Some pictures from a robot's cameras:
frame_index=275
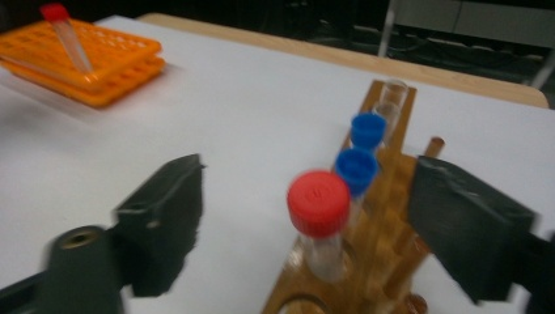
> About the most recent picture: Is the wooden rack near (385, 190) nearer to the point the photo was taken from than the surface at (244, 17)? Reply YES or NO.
YES
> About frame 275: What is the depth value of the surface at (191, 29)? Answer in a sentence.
From where the picture was taken, the surface at (191, 29) is about 0.603 m away.
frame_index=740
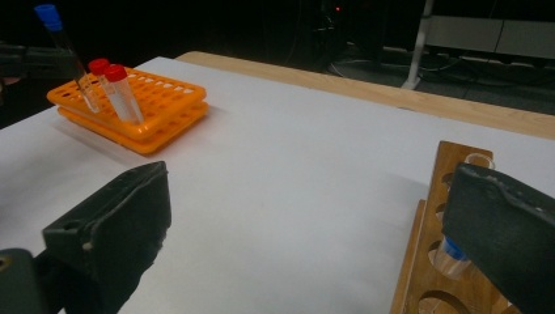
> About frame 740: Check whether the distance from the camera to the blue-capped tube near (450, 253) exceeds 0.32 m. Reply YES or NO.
NO
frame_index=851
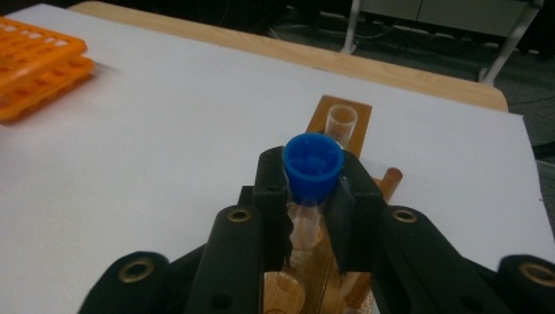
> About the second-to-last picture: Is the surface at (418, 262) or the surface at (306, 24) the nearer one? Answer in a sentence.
Comparing the surface at (418, 262) and the surface at (306, 24), the smaller distance from the camera belongs to the surface at (418, 262).
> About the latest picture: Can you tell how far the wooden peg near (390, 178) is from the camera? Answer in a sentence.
The camera sees the wooden peg near (390, 178) at a depth of 0.170 m.
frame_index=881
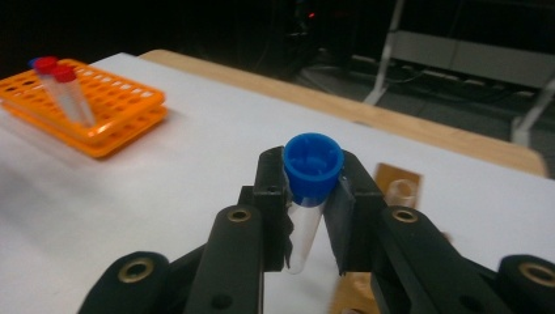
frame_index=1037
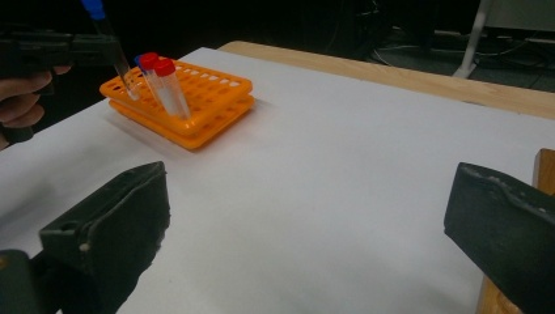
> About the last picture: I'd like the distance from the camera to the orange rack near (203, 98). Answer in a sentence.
The z-distance from the camera to the orange rack near (203, 98) is 0.376 m.
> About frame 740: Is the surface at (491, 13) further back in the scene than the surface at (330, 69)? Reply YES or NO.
NO
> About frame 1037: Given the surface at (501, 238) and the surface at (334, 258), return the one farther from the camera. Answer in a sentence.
Seen from the camera, of the surface at (501, 238) and the surface at (334, 258) the further one is the surface at (334, 258).
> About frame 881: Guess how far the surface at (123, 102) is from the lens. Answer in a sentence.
The distance from the camera to the surface at (123, 102) is 0.381 m.
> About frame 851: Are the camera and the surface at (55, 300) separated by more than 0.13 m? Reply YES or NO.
YES
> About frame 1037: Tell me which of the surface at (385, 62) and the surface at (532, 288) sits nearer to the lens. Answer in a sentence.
Looking at the surface at (385, 62) and the surface at (532, 288), the camera sits closer to the surface at (532, 288).
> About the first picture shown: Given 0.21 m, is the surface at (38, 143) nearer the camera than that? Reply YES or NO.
NO
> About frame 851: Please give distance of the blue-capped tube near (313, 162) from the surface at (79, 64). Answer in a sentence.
The segment joining the blue-capped tube near (313, 162) and the surface at (79, 64) has a length of 0.372 m.
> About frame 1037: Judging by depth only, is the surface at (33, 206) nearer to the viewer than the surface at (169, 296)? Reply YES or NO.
NO
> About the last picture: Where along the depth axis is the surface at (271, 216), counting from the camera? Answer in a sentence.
The surface at (271, 216) has a depth from the camera of 0.277 m.
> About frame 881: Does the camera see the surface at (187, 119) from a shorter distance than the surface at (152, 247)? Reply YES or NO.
NO
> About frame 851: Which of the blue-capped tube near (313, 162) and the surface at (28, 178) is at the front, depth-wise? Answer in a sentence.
Between the blue-capped tube near (313, 162) and the surface at (28, 178), the one closer to the camera is the blue-capped tube near (313, 162).
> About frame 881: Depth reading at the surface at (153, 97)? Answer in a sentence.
The distance from the camera to the surface at (153, 97) is 0.392 m.
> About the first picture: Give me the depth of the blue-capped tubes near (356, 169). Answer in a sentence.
The blue-capped tubes near (356, 169) appear at a camera distance of 0.112 m.
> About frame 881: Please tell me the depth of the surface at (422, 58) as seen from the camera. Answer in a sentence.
The range from the camera to the surface at (422, 58) is 1.532 m.
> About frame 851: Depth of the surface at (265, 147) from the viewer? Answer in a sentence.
Judging by eye, the surface at (265, 147) is 0.283 m from the camera.
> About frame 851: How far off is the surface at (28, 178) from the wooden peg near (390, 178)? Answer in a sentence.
The distance from the wooden peg near (390, 178) to the surface at (28, 178) is 0.302 m.
